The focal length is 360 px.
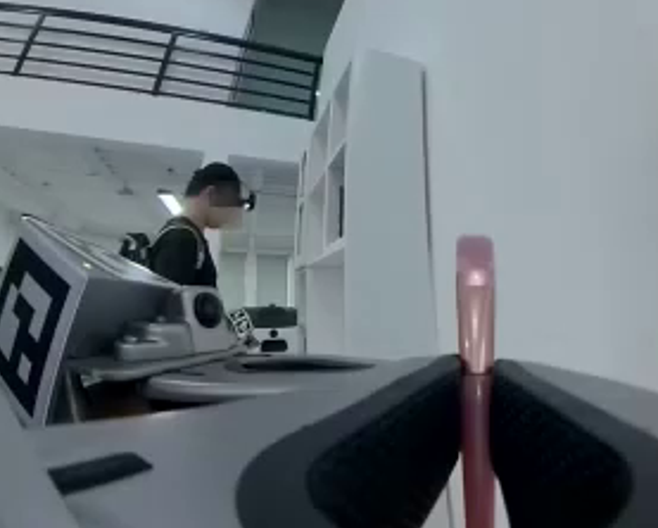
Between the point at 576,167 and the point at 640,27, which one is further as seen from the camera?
the point at 576,167

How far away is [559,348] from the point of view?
531 mm

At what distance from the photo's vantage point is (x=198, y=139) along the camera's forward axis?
3.171 metres

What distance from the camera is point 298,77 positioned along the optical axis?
354.7 centimetres

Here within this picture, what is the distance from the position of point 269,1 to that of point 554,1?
160.07 inches

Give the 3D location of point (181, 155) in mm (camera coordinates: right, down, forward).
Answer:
(-1343, -884, 3280)

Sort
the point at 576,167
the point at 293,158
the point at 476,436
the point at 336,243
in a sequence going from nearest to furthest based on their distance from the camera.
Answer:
the point at 476,436 < the point at 576,167 < the point at 336,243 < the point at 293,158

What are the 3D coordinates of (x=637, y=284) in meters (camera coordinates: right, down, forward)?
(0.399, 0.051, 0.367)

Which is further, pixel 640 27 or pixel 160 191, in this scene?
pixel 160 191

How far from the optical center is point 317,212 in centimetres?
153.5

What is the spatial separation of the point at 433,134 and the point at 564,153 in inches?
21.08

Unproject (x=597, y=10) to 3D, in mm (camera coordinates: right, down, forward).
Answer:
(412, -416, 377)

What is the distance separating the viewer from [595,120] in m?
0.416

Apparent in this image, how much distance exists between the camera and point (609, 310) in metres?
0.421

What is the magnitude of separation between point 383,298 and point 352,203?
262 millimetres

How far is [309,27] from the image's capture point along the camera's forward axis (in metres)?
3.592

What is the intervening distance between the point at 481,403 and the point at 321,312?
4.589 ft

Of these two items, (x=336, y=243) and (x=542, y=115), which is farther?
(x=336, y=243)

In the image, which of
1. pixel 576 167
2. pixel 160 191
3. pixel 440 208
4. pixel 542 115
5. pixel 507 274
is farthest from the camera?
pixel 160 191

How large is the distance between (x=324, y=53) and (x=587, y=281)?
12.580 ft

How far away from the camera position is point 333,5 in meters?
3.658

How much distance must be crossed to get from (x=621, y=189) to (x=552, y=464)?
48.6 cm

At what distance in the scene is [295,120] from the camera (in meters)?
3.350
